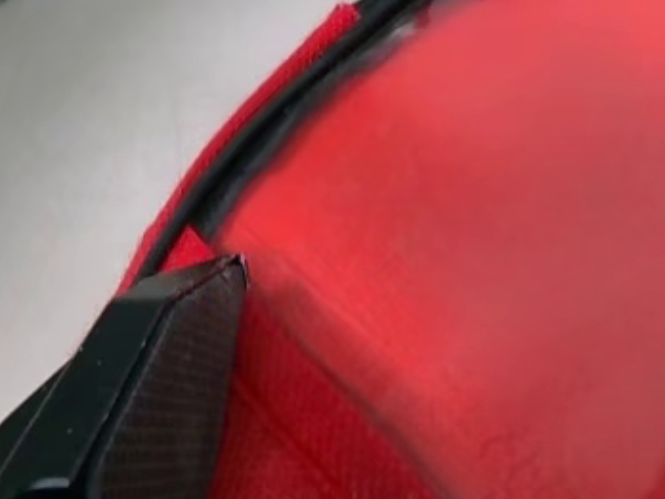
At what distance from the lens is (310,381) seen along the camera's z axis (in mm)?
101

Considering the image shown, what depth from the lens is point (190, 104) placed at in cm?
16.3

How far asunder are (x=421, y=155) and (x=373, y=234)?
0.054 feet

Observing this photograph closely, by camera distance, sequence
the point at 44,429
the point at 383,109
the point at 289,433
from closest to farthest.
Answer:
1. the point at 44,429
2. the point at 289,433
3. the point at 383,109

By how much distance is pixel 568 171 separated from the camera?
11.8 cm

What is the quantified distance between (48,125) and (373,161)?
8.3 centimetres

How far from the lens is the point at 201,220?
0.124 meters

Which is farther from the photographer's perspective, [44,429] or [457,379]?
[457,379]

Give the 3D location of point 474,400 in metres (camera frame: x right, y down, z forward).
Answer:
(0.020, 0.021, 0.104)

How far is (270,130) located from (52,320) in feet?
0.169

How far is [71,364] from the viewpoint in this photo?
0.239ft

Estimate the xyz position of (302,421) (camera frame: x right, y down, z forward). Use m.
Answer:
(-0.004, 0.022, 0.097)

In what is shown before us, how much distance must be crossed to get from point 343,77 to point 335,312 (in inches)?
1.82

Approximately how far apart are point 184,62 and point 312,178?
63 millimetres

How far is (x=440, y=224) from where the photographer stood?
0.117m

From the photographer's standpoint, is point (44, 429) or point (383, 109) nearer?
point (44, 429)

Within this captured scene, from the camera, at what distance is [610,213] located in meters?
0.113

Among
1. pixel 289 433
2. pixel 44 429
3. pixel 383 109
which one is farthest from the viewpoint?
pixel 383 109

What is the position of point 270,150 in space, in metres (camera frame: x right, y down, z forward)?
(-0.010, -0.017, 0.129)

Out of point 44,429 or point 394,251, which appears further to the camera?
point 394,251

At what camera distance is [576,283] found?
4.28 inches

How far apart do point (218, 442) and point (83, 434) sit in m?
0.026

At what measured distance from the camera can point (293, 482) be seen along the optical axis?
93mm
